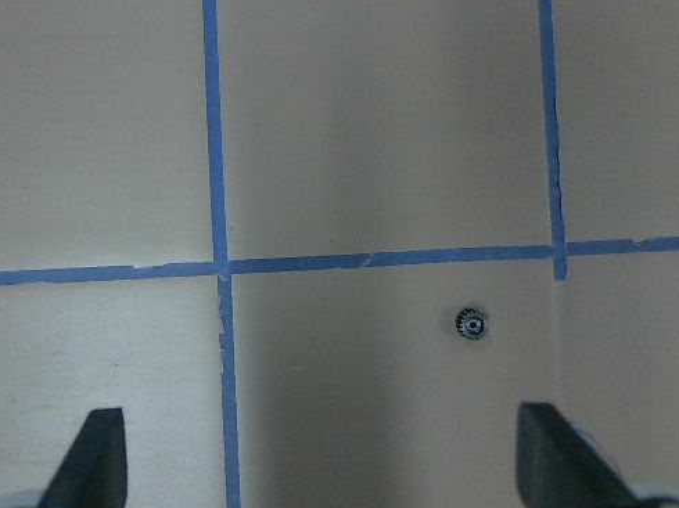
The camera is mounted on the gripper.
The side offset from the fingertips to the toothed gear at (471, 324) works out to 13.2 centimetres to the right.
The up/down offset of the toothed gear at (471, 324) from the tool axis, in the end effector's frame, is 7.3 centimetres down.
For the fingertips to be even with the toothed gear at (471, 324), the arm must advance 29.4 centimetres.
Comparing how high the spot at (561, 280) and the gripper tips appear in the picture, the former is higher.
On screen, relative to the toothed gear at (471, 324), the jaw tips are lower.
